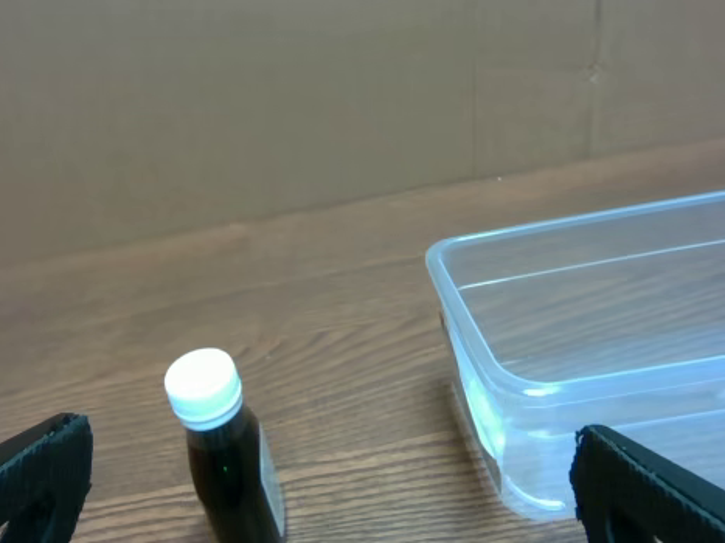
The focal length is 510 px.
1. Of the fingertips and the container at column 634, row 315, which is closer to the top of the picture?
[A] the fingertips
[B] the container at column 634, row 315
B
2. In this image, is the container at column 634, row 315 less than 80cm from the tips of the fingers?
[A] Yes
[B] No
A
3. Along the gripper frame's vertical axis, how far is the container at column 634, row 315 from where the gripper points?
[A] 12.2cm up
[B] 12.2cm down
B
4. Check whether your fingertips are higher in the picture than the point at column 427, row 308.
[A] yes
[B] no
B
